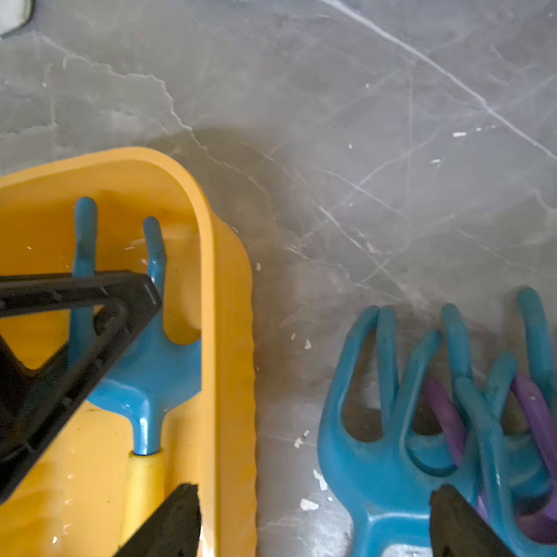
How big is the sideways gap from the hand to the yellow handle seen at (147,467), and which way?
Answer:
Left 8.3 centimeters
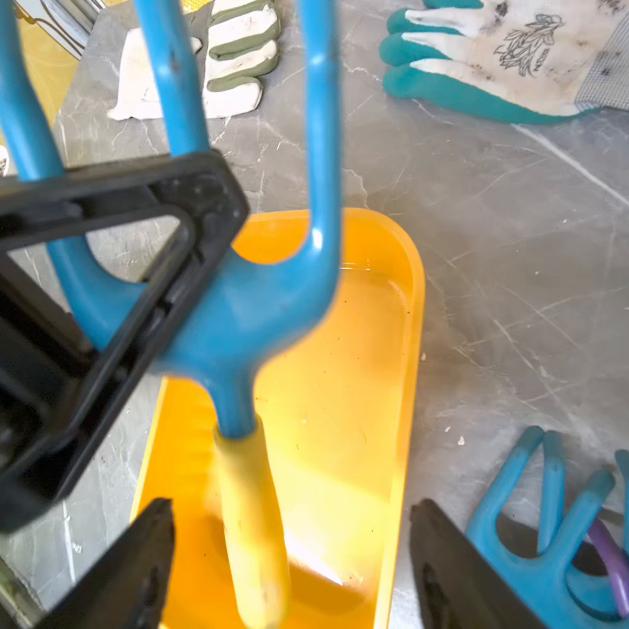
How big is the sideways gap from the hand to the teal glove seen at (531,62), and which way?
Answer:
Right 16.7 centimeters
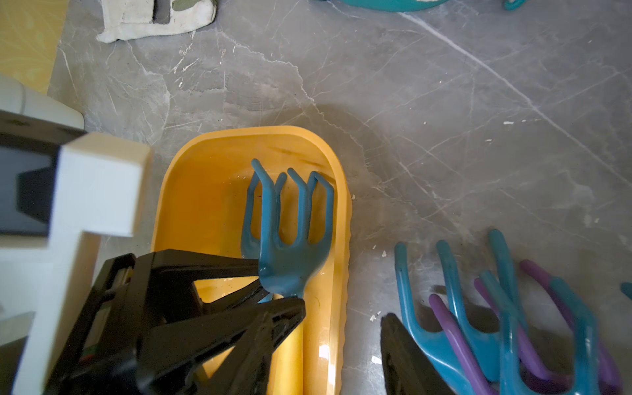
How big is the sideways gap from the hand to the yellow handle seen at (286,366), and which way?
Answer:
Left 3.0 centimeters
